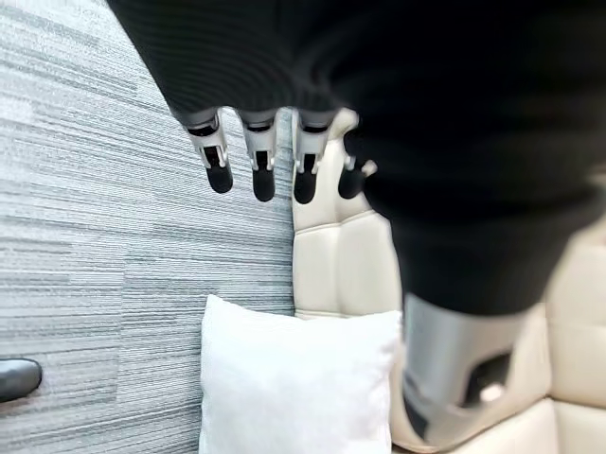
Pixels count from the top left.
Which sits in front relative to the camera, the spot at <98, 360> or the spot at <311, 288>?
spot at <98, 360>
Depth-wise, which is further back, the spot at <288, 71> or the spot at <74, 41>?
spot at <74, 41>
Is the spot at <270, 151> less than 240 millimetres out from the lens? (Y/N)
Y
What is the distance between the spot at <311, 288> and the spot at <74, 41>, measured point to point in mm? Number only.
691
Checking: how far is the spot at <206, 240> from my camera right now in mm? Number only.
659
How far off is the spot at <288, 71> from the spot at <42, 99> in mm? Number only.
678
